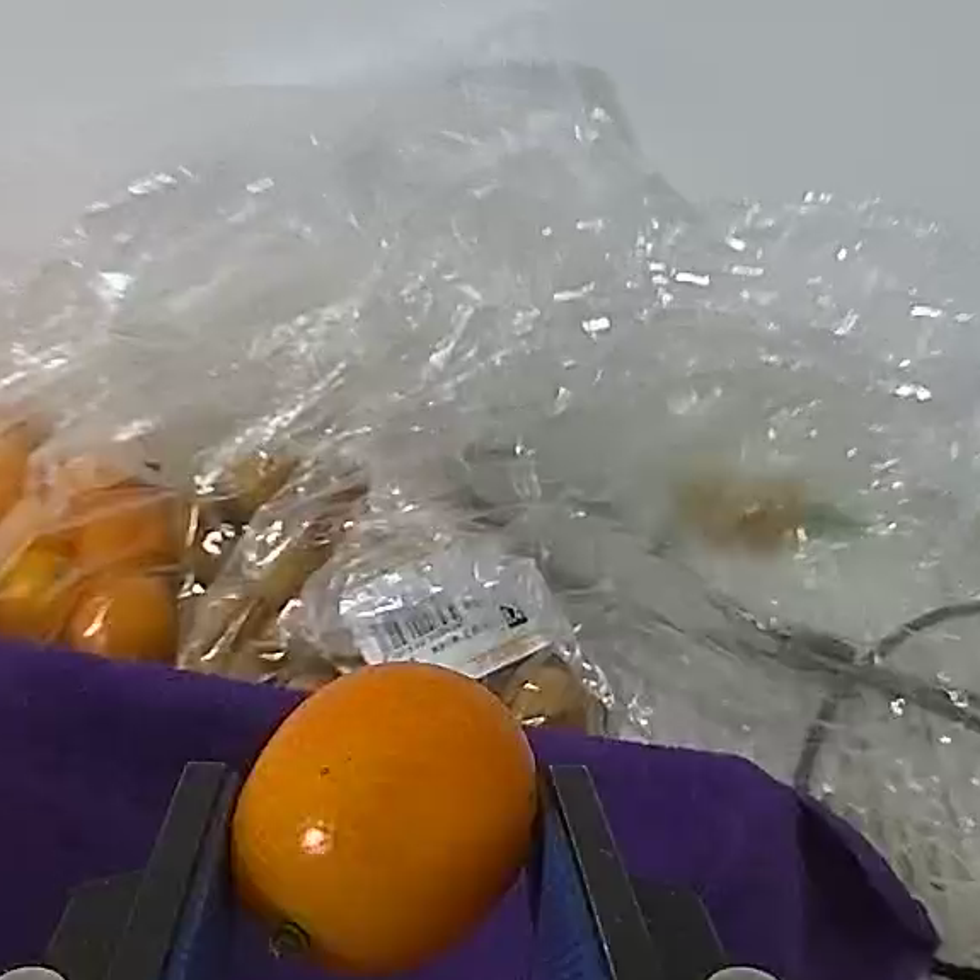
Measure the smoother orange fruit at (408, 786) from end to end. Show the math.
Actual span ≈ 3.4 cm
Edges: (286, 944), (485, 688)
Span in the image = √((485 - 286)² + (944 - 688)²) = 324 px
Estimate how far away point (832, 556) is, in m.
0.303
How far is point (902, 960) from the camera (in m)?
0.217
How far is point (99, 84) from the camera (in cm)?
32.3
